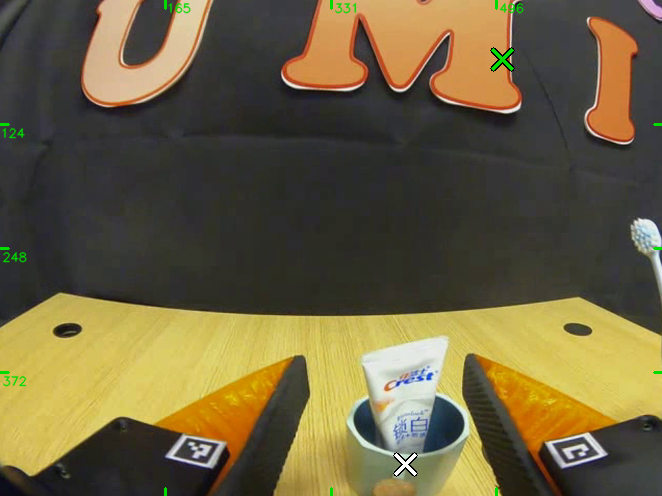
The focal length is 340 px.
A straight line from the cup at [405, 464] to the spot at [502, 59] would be 0.600 m long.
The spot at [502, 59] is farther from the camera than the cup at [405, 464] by 0.244 m.
